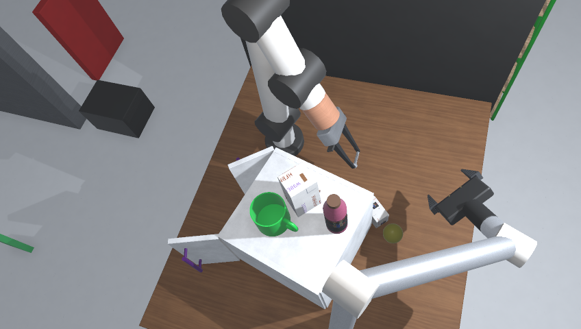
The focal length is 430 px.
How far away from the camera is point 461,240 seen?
1217mm

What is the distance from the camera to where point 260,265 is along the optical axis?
3.677ft

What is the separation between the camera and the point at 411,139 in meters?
1.383

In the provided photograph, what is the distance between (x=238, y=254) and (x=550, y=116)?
190.6 cm

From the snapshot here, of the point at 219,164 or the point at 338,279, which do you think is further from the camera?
the point at 219,164

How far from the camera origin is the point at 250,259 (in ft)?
3.706

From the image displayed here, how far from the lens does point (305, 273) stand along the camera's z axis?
1.012 meters

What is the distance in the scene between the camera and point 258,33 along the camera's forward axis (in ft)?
2.807

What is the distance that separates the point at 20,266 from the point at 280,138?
1.857 m

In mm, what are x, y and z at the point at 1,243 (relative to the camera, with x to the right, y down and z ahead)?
(-1606, 440, 2373)

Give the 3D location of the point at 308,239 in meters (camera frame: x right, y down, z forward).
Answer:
(0.045, 0.184, 1.048)

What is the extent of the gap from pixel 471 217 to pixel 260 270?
60.9 centimetres

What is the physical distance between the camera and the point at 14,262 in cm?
230.9

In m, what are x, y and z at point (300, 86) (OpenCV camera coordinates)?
(0.023, -0.178, 0.977)

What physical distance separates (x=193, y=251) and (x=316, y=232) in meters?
0.354

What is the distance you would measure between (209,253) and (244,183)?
22.6 centimetres

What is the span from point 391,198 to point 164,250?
1373 mm

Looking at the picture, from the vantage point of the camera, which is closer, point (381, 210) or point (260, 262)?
point (260, 262)

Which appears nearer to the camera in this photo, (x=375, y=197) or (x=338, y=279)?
(x=338, y=279)

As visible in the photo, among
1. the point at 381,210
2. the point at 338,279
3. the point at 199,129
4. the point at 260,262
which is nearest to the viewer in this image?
the point at 338,279

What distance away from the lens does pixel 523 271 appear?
192.5 centimetres

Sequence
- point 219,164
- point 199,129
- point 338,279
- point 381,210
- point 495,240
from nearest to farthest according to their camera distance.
point 338,279 → point 495,240 → point 381,210 → point 219,164 → point 199,129

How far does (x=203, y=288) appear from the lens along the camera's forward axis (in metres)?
1.261
